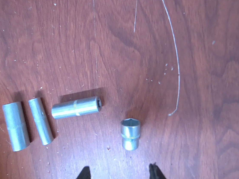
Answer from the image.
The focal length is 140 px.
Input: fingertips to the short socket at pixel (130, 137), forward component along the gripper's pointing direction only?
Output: 34 millimetres
